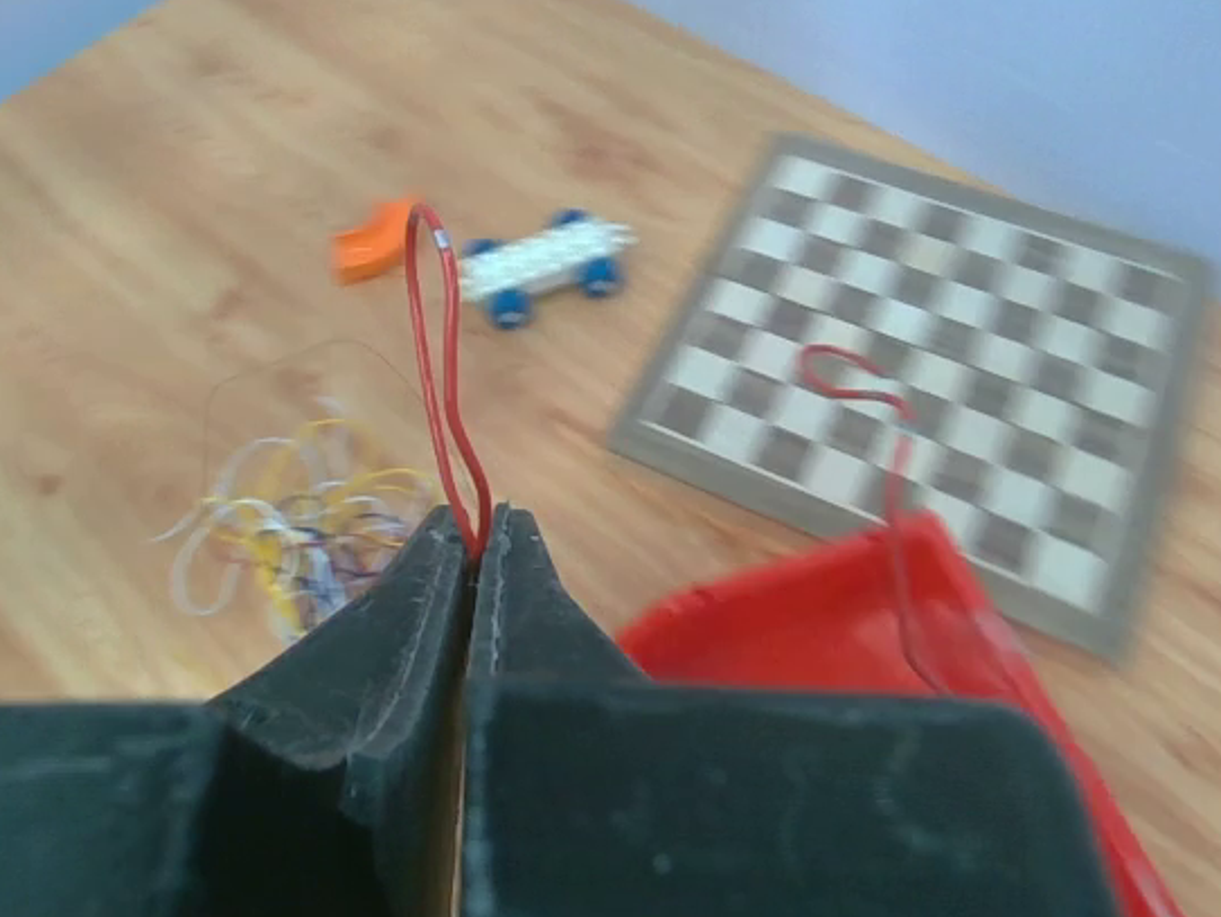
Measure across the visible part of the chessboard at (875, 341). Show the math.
True span: about 28.7 cm
Opposite edges: (703, 270), (1171, 465)
Apparent span = sqrt((1171 - 703)^2 + (465 - 270)^2) = 507 px
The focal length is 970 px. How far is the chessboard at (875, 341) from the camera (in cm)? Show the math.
Depth = focal length * true span / apparent span = 970 * 28.7 / 507 = 54.9 cm
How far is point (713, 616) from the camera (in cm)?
47.6
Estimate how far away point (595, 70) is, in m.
0.768
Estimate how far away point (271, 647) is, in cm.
54.2
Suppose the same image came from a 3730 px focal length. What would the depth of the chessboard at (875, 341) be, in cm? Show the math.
Depth = focal length * true span / apparent span = 3730 * 28.7 / 507 = 211.1 cm
